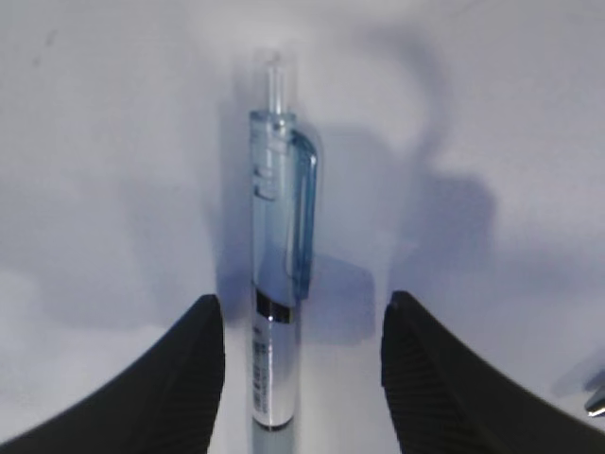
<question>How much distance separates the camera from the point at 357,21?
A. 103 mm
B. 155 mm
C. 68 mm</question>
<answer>A.</answer>
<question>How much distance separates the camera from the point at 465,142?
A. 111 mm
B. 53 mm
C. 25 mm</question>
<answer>A.</answer>
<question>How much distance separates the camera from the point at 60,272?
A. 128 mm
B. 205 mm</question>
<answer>A.</answer>
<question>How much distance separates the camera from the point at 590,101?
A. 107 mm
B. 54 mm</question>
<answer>A.</answer>
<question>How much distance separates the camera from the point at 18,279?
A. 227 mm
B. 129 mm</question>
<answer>B.</answer>
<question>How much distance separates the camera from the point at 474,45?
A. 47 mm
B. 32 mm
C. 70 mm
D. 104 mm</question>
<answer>D.</answer>
